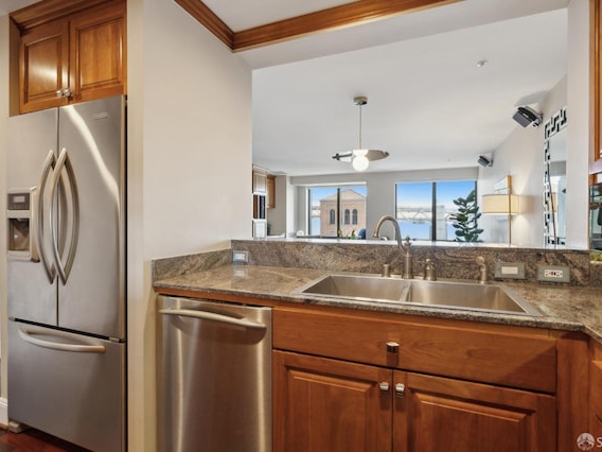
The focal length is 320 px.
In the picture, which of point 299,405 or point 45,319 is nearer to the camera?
point 299,405

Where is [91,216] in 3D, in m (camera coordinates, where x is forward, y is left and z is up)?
(1.59, 1.02, 0.04)

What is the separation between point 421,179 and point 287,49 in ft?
19.9

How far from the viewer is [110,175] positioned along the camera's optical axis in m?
1.54

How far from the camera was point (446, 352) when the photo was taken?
1.06 meters

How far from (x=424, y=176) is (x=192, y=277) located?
22.2 feet

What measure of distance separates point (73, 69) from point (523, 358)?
7.71 feet

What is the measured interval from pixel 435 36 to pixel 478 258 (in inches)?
59.1

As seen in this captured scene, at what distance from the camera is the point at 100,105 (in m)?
1.55

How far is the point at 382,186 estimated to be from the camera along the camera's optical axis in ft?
25.1

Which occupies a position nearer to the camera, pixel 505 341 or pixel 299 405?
pixel 505 341

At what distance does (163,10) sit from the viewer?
1584 millimetres

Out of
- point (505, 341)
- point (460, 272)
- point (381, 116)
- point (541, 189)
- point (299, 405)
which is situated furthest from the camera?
point (381, 116)

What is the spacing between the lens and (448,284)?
1528mm

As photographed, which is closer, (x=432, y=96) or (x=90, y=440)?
(x=90, y=440)

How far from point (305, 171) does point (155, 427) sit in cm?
669

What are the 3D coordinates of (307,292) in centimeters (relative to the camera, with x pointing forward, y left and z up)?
(141, -3, -29)

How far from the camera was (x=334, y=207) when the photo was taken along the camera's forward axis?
8.56 m

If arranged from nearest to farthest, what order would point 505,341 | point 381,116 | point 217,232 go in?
1. point 505,341
2. point 217,232
3. point 381,116

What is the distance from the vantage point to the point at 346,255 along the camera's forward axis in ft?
6.04

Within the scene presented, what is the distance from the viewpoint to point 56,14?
5.67ft

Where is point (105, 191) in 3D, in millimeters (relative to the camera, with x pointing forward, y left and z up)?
(1549, 929, 164)

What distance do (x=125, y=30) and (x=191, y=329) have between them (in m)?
1.43
